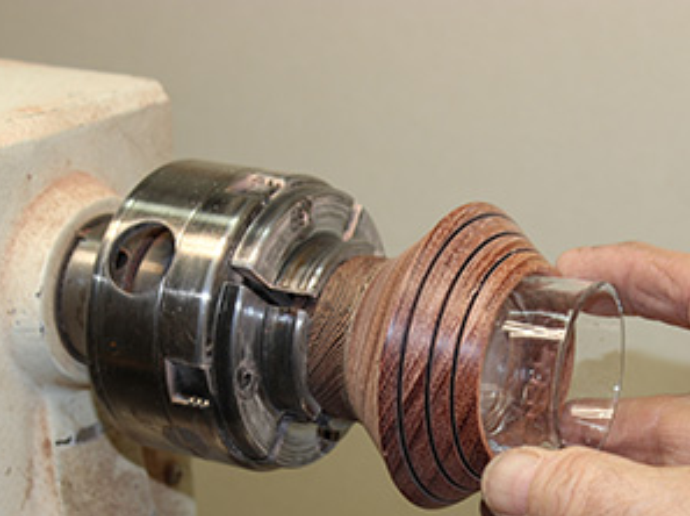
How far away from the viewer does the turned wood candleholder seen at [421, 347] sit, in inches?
21.6 inches
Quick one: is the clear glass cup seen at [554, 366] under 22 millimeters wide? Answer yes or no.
no
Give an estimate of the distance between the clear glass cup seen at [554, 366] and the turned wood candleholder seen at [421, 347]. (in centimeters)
4.8 centimeters
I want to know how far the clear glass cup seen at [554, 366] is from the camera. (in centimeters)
57.4 centimeters
